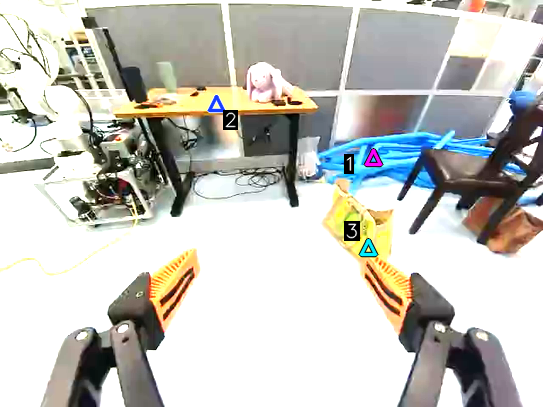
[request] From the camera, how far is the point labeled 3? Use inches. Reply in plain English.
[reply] Approximately 43.7 in.
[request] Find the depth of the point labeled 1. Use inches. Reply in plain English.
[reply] I'd say 70.4 in.
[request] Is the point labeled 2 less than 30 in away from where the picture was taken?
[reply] no
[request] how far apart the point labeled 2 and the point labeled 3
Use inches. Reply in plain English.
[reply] Estimated: 45.5 in.
